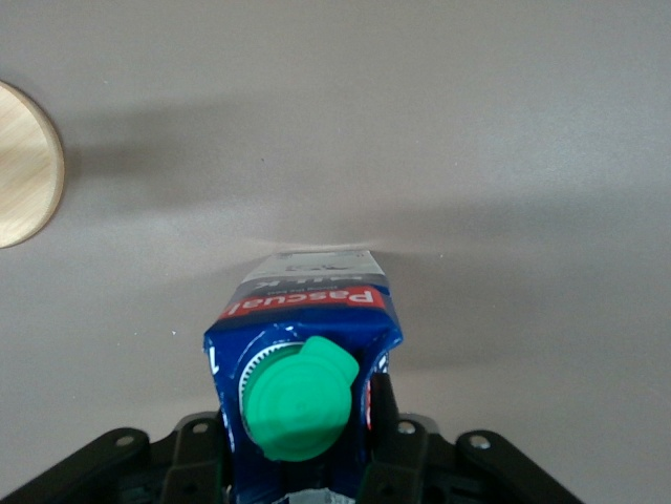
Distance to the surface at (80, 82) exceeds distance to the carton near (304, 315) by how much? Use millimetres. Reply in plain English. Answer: 170 millimeters.
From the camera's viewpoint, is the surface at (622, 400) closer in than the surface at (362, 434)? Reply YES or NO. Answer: NO
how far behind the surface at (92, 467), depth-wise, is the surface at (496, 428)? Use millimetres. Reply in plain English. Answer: 232 millimeters behind.
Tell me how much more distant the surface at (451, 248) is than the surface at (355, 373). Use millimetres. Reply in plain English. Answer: Around 196 millimeters, I think.
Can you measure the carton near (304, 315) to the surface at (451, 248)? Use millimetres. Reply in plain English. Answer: Roughly 214 millimeters in a straight line.
